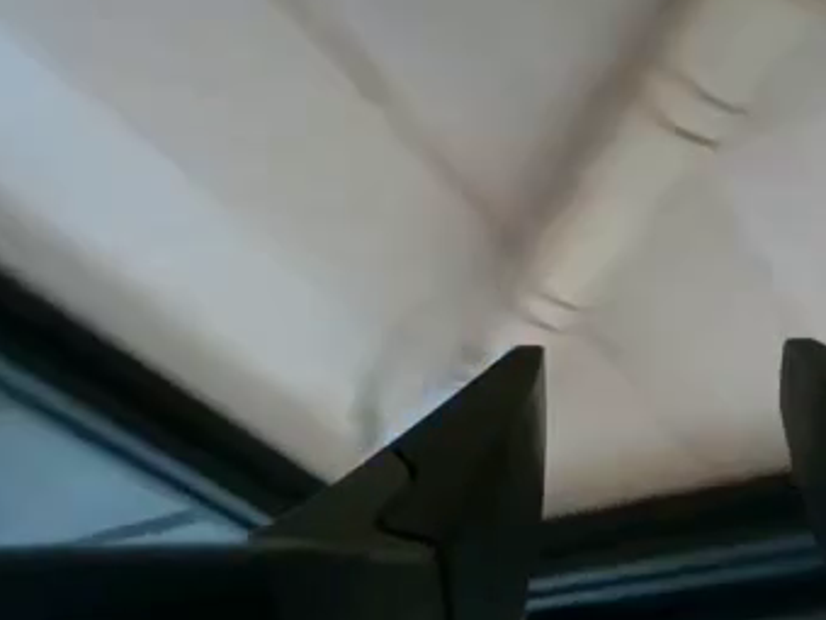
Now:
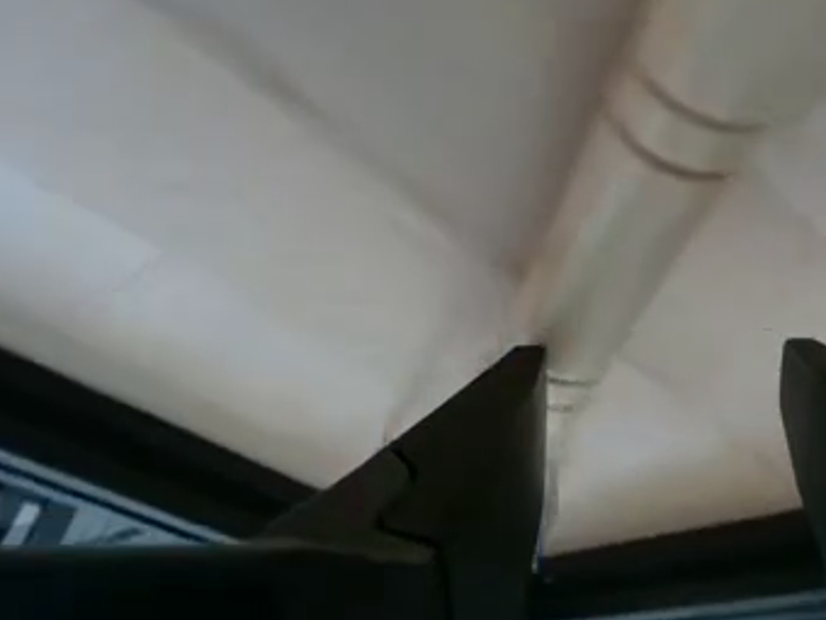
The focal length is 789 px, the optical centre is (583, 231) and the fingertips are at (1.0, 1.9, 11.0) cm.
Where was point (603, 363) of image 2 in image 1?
[569, 335]
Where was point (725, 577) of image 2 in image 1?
[644, 548]
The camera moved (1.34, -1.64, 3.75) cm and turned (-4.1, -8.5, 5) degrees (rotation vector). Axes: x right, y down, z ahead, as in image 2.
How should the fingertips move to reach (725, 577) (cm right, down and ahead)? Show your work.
Same point in image 1: (644, 548)
Lens distortion: small
Corrected for the turn = (644, 548) rotated by (4.1, 8.5, -5) degrees = (786, 480)
Shift in y = 480 - 577 = -97 px
Pixels from centre = 480 - 231 = 249 px
Depth = (focal length × move down - pixels from centre × move ahead) / shift = (789 × (-1.64) - 249 × 3.75) / (-97) = (-1293.96 - 933.75) / (-97) = -2227.71 / (-97) = 23.0 cm
Right of the camera = (x - centre x) × depth / focal length = (725 - 583) × 23.0 / 789 = 4.1 cm
Down from the camera = (y - centre y) × depth / focal length = (577 - 231) × 23.0 / 789 = 10.1 cm
From the fingertips = (right, down, depth) - fingertips = (4.1, 10.1, 23.0) - (1.0, 1.9, 11.0) = (3.1, 8.2, 12.0) cm
Would the fingertips close on that exact spot? no
